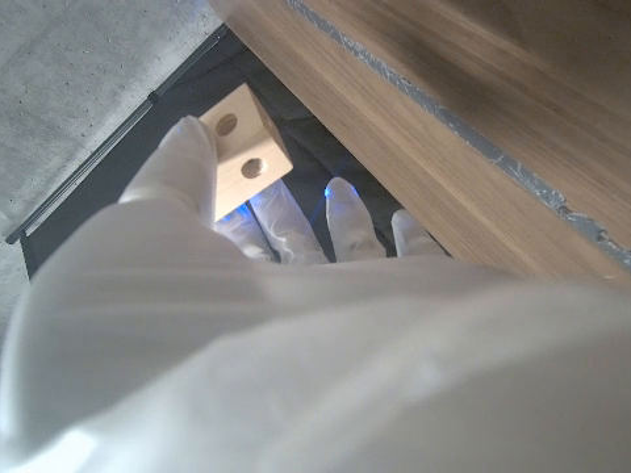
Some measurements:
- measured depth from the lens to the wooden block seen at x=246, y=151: 0.12 m
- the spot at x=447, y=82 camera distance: 0.20 m
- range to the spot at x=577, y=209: 0.18 m
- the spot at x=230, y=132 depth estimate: 0.12 m
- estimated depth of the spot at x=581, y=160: 0.16 m
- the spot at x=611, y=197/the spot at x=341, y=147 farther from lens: The spot at x=341, y=147
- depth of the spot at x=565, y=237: 0.21 m
